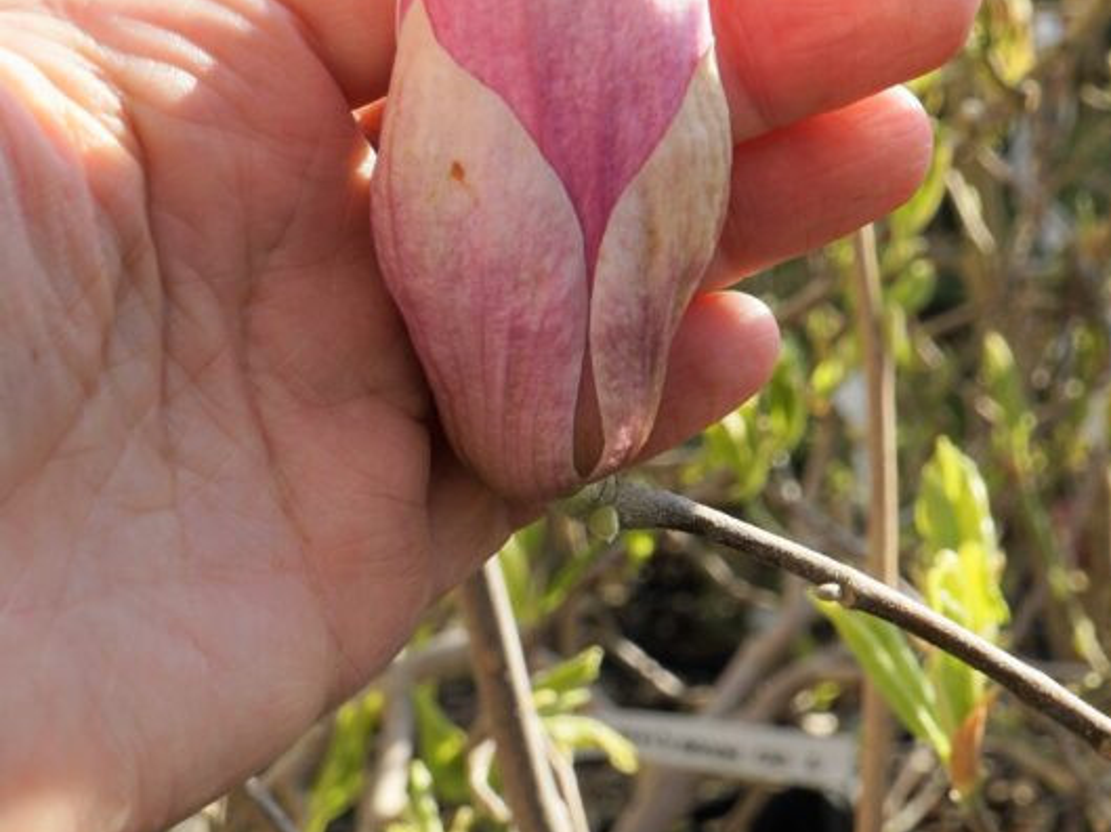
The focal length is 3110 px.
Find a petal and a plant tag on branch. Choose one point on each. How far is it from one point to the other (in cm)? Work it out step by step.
Petal: at (481, 267), depth ~ 37.8 cm
Plant tag on branch: at (740, 749), depth ~ 57.2 cm
Gap in the image plane ~ 10.2 cm
Depth gap = 57.2 - 37.8 = 19.4 cm
Distance = sqrt(gap in the image plane**2 + depth gap**2) = sqrt(10.2**2 + 19.4**2) = 21.9 cm
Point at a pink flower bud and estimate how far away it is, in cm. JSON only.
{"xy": [549, 112], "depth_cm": 37.1}
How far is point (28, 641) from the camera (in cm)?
39.0
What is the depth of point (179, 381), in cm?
42.6
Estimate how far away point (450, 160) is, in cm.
37.5
